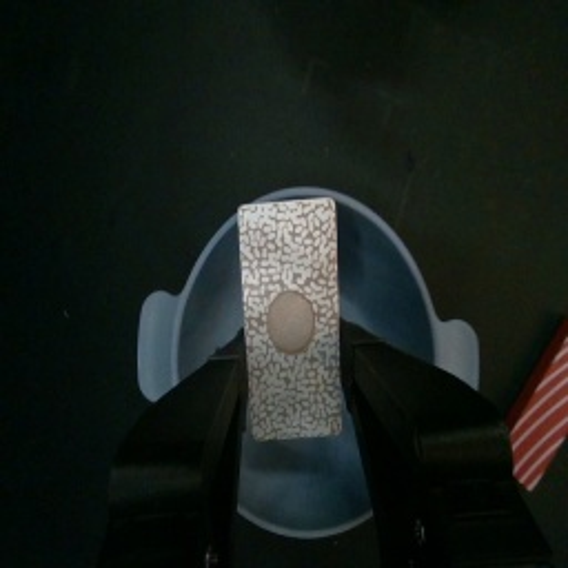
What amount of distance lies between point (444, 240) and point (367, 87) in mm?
75

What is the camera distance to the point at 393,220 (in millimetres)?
190

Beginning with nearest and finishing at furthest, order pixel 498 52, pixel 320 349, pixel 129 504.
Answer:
pixel 129 504 < pixel 320 349 < pixel 498 52

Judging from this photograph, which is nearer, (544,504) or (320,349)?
(320,349)

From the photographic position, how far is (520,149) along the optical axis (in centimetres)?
18.4

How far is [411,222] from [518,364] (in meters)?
0.083

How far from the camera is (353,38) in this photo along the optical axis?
0.187m

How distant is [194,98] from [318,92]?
0.228 feet

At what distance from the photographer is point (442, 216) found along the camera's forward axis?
0.618 feet

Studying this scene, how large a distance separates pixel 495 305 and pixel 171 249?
18.2 cm

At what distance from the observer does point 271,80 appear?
191mm

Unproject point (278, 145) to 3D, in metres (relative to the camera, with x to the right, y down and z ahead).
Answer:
(-0.004, -0.059, 0.192)

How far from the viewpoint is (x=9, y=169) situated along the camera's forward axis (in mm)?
204

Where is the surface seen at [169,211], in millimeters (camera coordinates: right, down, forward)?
(-66, -32, 198)

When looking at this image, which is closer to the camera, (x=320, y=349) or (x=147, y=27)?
(x=320, y=349)

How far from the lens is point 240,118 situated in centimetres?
19.3

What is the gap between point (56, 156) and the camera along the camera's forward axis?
202 mm

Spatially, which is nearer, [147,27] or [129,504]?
[129,504]

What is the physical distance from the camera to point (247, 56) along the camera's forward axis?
0.627 feet

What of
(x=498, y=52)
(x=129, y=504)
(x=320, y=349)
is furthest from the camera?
(x=498, y=52)

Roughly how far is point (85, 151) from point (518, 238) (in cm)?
24.6

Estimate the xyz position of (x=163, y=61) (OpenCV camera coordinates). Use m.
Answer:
(-0.069, -0.095, 0.194)

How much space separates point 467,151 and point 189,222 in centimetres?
15.5
